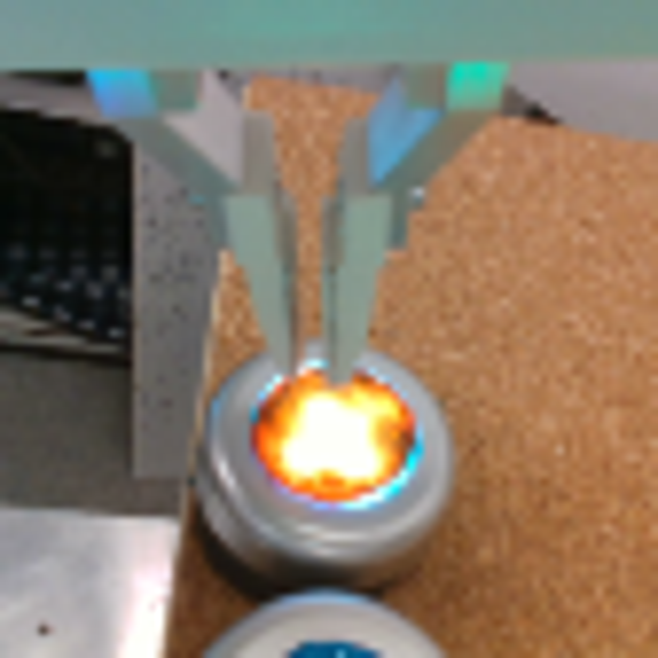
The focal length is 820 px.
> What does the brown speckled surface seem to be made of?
It seems to be made of cork.
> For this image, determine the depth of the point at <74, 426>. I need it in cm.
about 157.5 centimeters
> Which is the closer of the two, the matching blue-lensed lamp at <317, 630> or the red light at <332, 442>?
the matching blue-lensed lamp
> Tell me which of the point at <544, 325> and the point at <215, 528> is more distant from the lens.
the point at <544, 325>
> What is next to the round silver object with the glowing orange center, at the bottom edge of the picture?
another round object with a blue center
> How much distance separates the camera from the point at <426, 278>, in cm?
about 30.6 centimeters
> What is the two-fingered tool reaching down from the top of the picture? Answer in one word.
gripper
